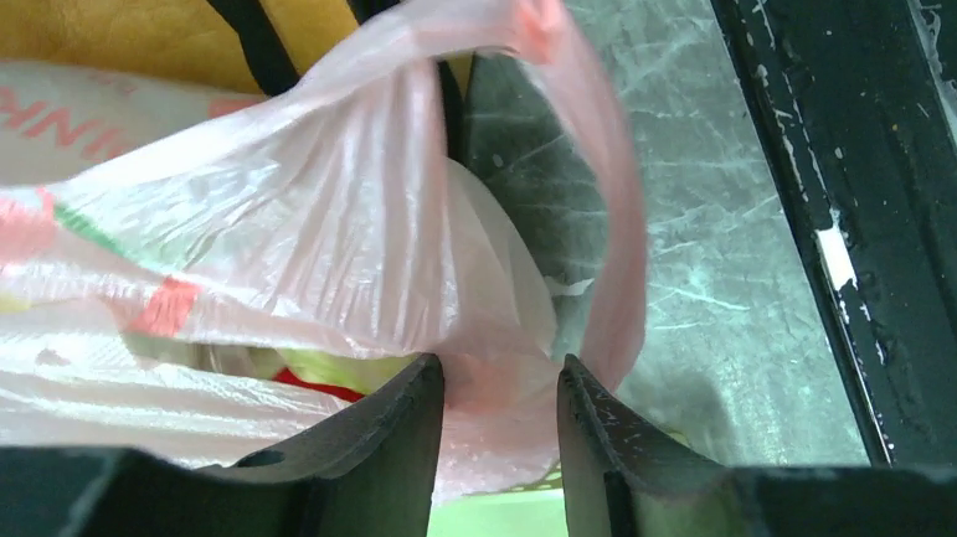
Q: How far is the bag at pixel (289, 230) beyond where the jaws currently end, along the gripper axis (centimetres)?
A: 3.2cm
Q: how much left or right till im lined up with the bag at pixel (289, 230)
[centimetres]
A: left 6.2cm
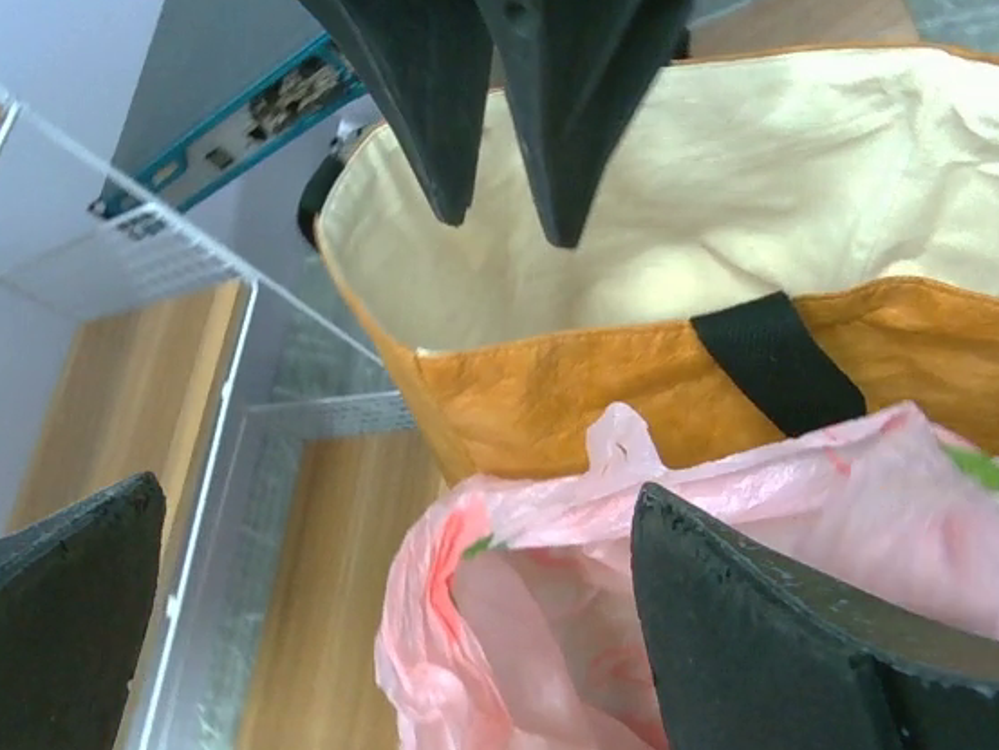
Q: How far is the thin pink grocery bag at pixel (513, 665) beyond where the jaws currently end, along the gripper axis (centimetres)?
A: 5.4cm
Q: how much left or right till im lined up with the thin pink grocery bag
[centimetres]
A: right 4.5cm
